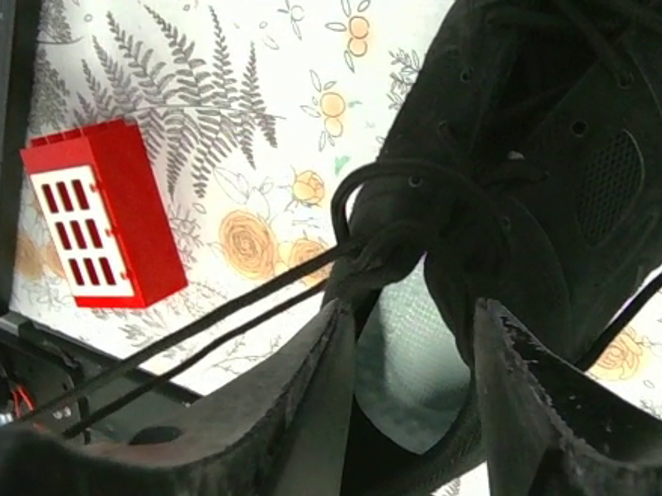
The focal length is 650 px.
How long is a straight line from the fingertips to the shoe near (647, 23) in millimetres?
Approx. 85 millimeters.

whats the distance gripper tips -> the red block near (88, 166)
Measure in millimetres.
Approx. 254 millimeters.

